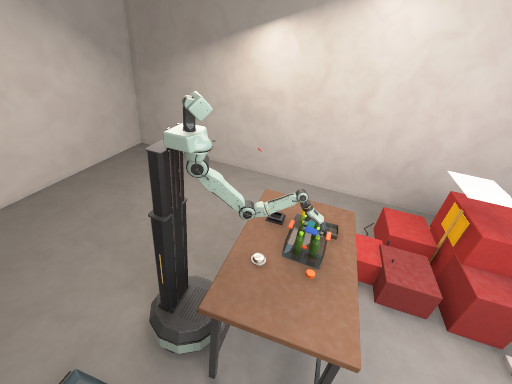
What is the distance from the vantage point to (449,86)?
127.54 inches

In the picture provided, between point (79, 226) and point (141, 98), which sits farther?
point (141, 98)

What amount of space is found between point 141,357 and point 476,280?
282.3cm

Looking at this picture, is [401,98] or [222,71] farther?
[222,71]

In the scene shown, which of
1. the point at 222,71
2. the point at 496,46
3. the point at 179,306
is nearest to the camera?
the point at 179,306

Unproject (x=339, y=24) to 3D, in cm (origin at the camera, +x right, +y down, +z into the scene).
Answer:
(105.6, -211.8, 327.3)

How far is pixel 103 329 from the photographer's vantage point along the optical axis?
2025 mm

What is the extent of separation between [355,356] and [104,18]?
4.847m

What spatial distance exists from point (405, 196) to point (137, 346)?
4013mm

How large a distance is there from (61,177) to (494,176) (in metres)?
6.042

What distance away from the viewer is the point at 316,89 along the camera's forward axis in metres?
3.709

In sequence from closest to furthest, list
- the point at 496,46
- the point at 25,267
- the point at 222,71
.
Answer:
the point at 25,267 → the point at 496,46 → the point at 222,71

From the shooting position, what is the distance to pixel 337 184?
4.299m

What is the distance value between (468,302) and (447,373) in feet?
1.943

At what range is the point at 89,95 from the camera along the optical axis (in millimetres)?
3765

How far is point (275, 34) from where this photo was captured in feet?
11.600

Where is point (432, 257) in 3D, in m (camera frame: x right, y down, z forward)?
(1.983, 0.736, 2.908)

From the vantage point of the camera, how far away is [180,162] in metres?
1.496

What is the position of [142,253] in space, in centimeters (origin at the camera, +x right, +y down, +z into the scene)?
(-119.3, 64.6, 272.0)

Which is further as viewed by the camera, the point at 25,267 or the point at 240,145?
the point at 240,145

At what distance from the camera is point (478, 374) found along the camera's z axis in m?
2.074

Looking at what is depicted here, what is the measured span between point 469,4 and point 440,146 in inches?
63.93

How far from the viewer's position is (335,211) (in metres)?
2.289
